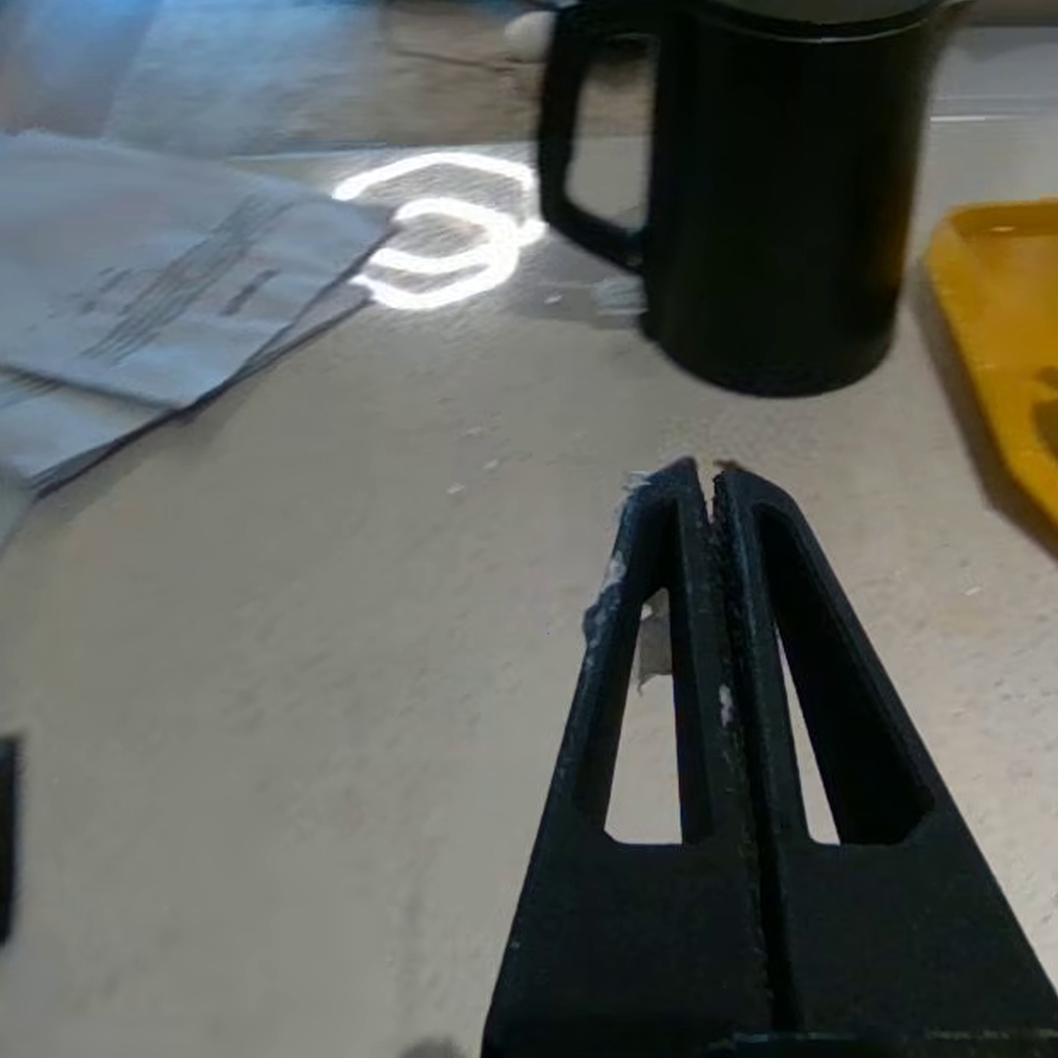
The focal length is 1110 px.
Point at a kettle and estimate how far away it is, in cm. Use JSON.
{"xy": [796, 17], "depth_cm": 43.8}
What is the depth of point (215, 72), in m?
2.542
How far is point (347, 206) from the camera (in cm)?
68.3
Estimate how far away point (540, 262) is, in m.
0.651
